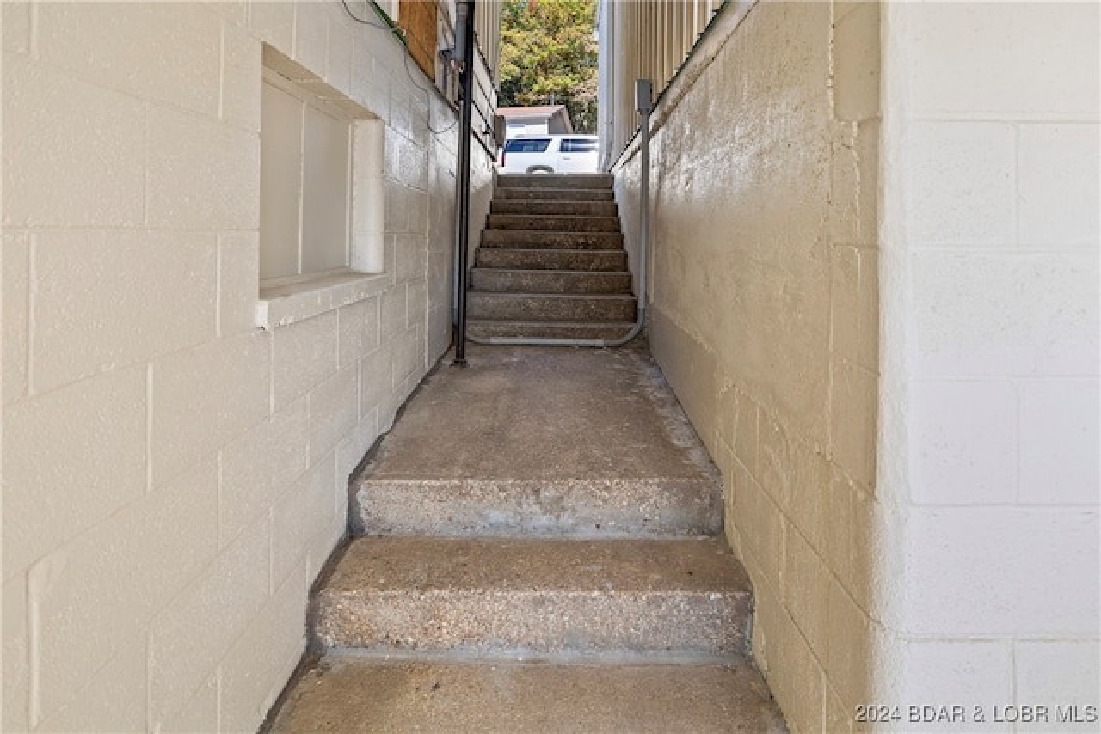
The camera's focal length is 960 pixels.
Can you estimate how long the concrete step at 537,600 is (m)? approximately 1.2 metres
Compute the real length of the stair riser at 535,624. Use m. approximately 1.2 metres
